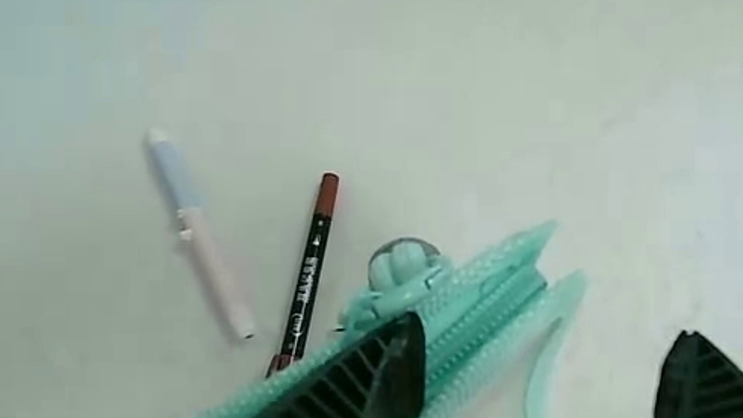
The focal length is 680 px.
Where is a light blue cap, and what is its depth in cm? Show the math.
Pixel: (171, 171)
Edges: (154, 129), (188, 206)
Apparent size = √((188 - 154)² + (206 - 129)²) = 84 px
True size ≈ 4.1 cm
Depth = focal length × true size / apparent size = 680 × 4.1 / 84 = 33.2 cm
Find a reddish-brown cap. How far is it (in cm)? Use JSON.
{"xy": [327, 196], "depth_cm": 30.4}
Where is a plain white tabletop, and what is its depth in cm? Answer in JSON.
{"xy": [678, 46], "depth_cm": 32.0}
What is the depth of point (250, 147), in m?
0.32
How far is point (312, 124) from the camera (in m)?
0.32
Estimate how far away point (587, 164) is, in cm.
30.9
